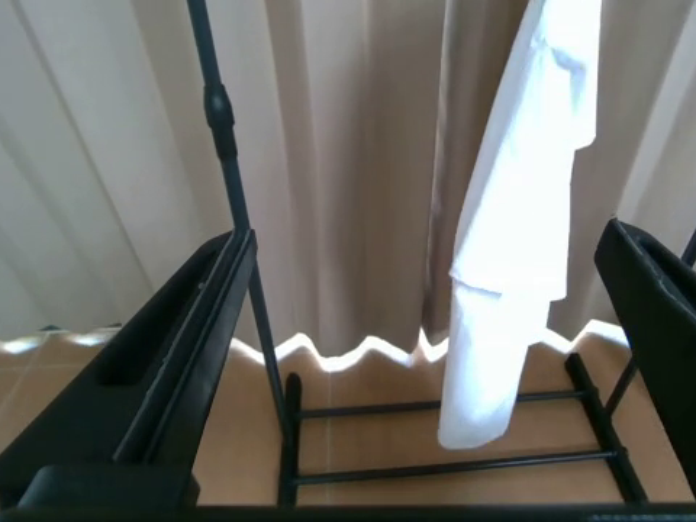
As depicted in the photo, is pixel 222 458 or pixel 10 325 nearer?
pixel 222 458

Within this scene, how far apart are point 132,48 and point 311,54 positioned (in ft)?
0.995

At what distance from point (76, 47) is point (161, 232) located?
398 mm

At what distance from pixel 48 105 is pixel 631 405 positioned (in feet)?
4.807

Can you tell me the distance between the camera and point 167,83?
2.859ft

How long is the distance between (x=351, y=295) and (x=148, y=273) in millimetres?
485

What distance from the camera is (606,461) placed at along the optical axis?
1044 mm

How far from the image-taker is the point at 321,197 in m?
0.989

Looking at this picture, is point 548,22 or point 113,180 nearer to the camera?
point 548,22

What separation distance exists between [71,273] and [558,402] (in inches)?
50.45

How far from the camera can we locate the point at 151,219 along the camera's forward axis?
3.512 ft

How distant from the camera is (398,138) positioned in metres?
0.921

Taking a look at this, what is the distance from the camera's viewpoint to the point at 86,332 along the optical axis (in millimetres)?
1409

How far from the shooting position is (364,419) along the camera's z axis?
3.881 feet

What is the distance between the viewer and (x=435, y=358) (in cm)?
131.4

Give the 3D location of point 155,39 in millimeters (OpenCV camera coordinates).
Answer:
(-322, -374, 825)

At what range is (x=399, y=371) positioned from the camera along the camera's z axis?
50.96 inches

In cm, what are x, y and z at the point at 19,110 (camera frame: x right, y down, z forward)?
(-61.3, -28.2, 94.0)

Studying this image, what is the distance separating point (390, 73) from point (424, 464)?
848mm

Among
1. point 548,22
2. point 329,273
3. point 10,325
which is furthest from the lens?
point 10,325

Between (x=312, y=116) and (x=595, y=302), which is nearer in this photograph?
(x=312, y=116)

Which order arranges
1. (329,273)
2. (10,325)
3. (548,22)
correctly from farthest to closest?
1. (10,325)
2. (329,273)
3. (548,22)

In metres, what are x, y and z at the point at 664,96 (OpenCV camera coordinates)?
(0.603, -0.315, 0.844)
